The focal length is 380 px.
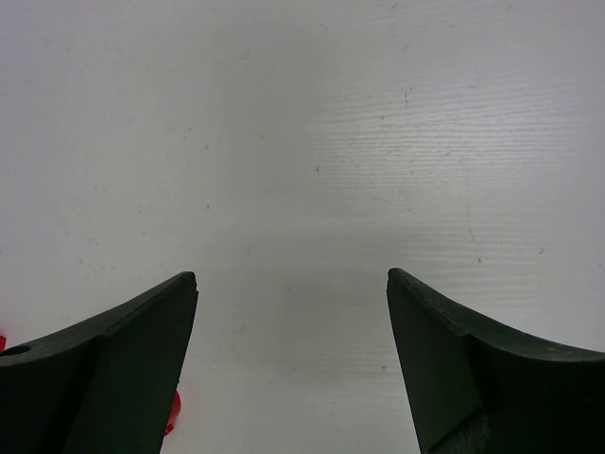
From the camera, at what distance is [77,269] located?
310 mm

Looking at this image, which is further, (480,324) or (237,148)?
(237,148)

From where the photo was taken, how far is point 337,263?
0.264 m

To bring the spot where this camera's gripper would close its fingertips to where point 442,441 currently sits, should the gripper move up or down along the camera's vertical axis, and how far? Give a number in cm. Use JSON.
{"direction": "down", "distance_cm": 3.3}

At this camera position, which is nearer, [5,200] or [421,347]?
[421,347]

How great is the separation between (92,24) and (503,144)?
0.314m

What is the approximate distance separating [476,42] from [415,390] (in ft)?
0.718

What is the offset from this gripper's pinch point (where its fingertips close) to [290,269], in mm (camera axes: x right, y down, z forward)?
(-5, 9, 122)

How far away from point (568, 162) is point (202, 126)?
0.246 m

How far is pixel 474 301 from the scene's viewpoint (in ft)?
0.811

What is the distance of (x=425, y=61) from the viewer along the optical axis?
240mm

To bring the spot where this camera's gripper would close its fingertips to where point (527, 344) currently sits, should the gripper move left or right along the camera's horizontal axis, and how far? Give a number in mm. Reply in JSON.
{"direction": "right", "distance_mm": 50}

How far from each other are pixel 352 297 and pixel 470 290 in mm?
79

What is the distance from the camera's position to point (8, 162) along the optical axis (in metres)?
0.315

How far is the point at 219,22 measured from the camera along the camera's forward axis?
0.266 metres

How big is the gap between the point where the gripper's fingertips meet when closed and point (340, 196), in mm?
122

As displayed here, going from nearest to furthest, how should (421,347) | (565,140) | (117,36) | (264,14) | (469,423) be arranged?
(469,423), (421,347), (565,140), (264,14), (117,36)

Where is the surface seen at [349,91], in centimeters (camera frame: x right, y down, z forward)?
(3.0, -9.4, 25.2)

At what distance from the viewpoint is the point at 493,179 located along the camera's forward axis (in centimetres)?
23.8

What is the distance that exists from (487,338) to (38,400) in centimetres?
8.4

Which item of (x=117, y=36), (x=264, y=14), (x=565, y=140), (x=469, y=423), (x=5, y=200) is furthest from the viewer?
(x=5, y=200)

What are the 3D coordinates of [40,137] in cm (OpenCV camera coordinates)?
(-21.9, -7.6, 30.6)

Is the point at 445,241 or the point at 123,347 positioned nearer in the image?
the point at 123,347

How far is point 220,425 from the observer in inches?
11.62

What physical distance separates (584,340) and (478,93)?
0.171 m

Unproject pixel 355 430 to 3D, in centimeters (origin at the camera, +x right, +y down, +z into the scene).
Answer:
(3.8, 14.7, 27.2)

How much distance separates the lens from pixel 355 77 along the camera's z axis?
25.0 centimetres
